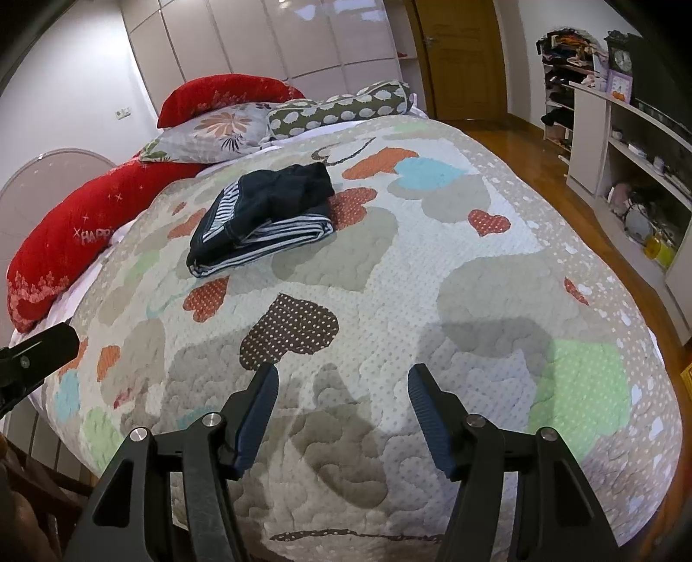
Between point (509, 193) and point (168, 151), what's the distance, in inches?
34.6 inches.
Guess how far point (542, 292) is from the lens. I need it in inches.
6.4 inches.
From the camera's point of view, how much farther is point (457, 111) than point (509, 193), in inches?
70.4 inches.
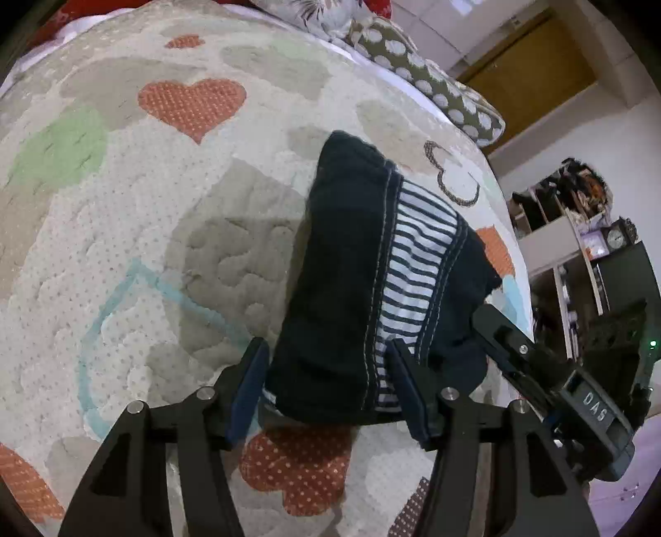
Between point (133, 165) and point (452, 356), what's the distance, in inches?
8.3 inches.
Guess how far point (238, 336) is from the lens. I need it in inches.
4.3 inches.
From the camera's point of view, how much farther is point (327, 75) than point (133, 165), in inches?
5.2 inches.
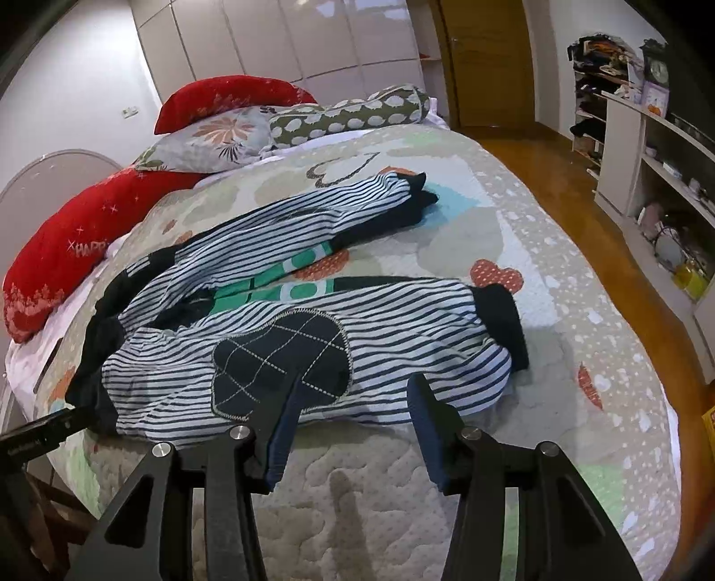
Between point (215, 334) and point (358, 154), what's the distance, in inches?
15.4 inches.
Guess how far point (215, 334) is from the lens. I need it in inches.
8.4 inches.
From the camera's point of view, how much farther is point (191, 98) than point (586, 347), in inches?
16.0 inches.
